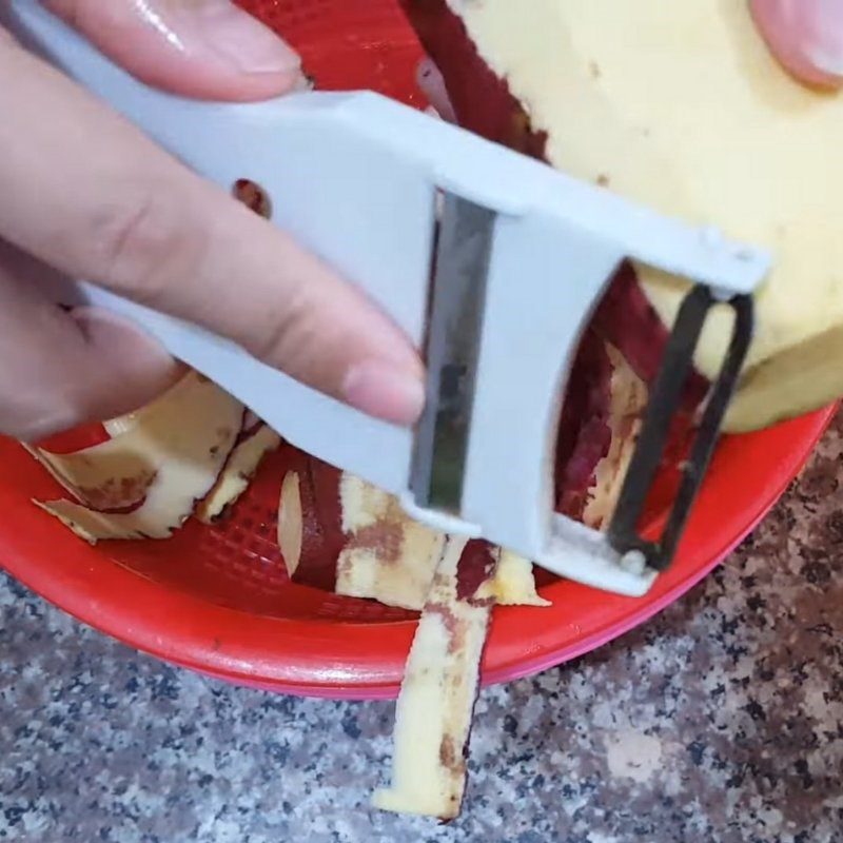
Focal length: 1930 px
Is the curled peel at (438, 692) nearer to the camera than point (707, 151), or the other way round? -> Point (707, 151).
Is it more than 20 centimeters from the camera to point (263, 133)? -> Yes.
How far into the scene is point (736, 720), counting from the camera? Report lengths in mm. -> About 507 millimeters.
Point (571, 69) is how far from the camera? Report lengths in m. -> About 0.36 meters.
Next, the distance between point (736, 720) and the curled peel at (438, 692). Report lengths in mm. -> About 105 millimeters.
